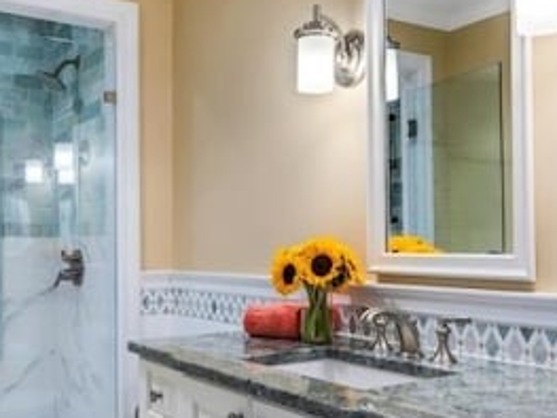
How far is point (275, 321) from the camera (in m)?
2.139
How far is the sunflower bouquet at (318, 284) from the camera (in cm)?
199.8
